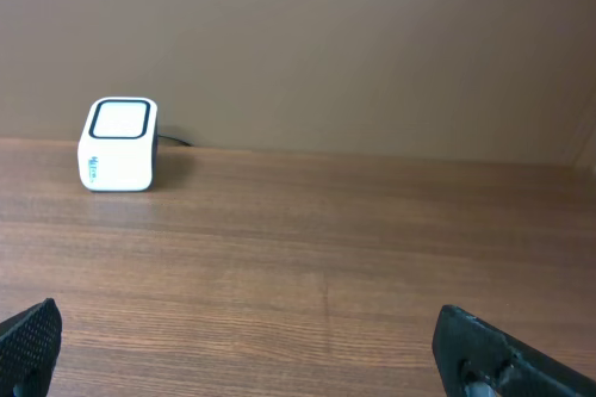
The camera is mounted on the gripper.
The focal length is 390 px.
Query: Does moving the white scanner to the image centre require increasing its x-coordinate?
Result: yes
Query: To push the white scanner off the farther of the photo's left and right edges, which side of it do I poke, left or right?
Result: left
